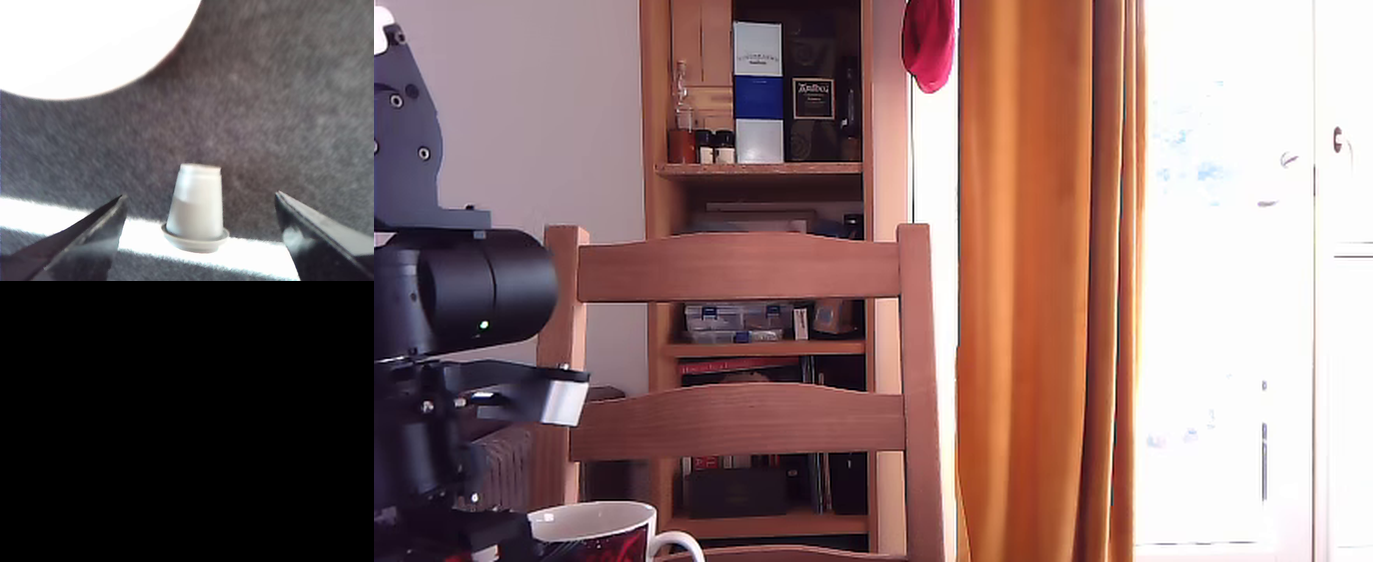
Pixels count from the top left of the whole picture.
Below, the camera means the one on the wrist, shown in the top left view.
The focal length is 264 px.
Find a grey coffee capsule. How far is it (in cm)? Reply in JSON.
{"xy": [195, 209], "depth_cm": 13.3}
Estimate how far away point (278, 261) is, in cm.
16.9
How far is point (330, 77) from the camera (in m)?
0.148
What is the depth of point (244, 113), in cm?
15.0
